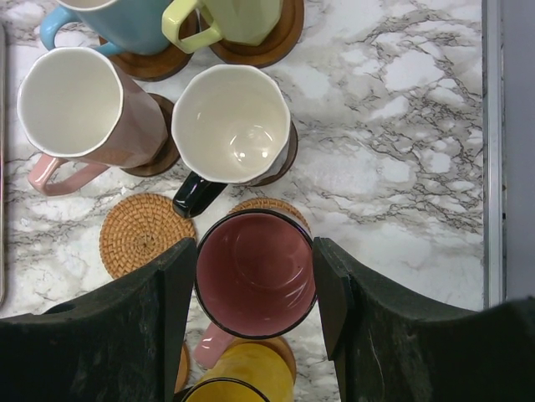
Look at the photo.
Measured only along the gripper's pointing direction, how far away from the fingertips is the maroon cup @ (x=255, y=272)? about 7.5cm
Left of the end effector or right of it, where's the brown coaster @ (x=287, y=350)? right
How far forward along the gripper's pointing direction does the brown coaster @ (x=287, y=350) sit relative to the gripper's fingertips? about 1.6cm
